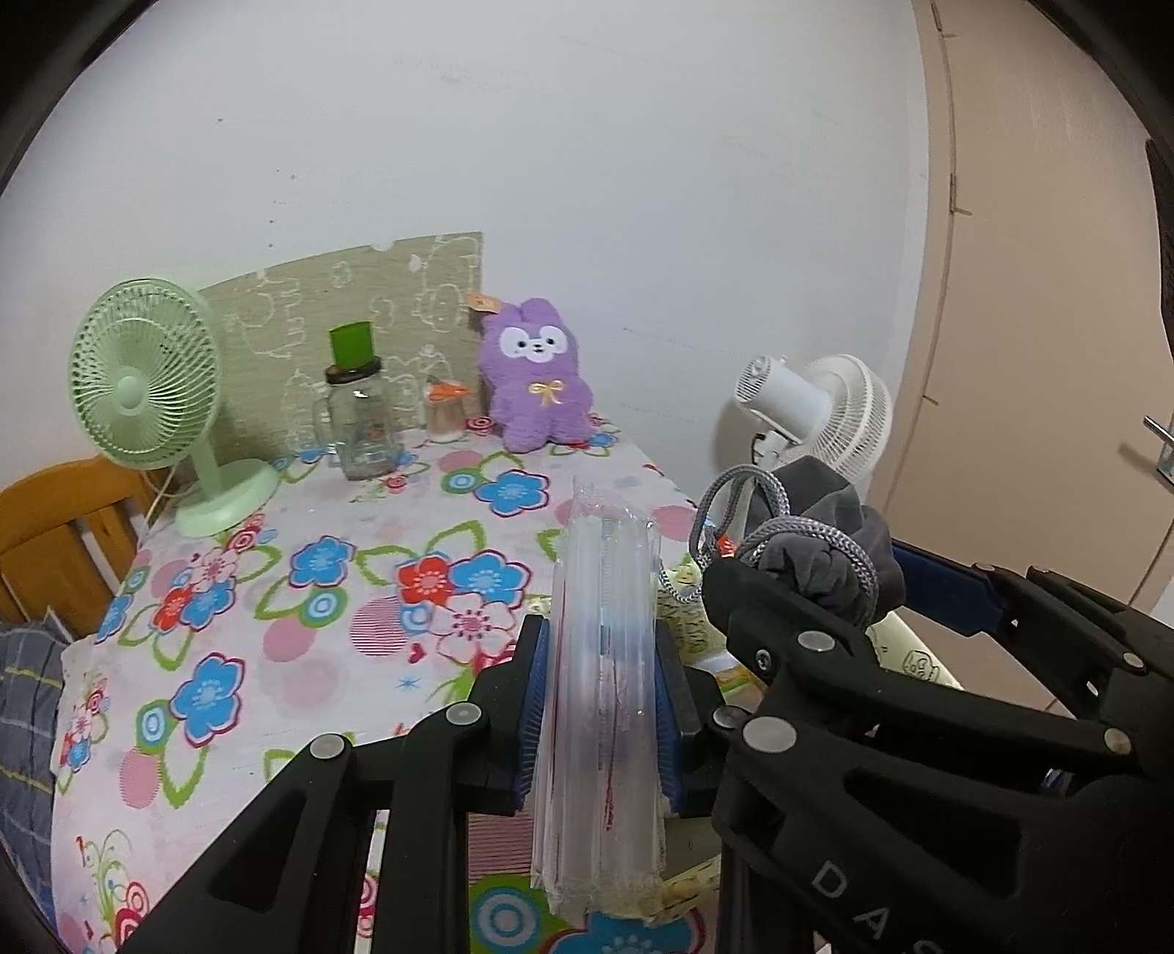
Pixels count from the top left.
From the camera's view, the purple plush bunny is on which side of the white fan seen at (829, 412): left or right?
left
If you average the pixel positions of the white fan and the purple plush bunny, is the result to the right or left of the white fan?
left
